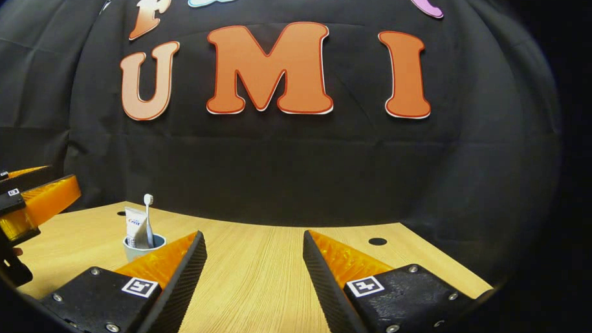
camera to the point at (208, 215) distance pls 658 millimeters
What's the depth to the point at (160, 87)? 587 millimeters
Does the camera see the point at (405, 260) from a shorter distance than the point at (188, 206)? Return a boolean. true
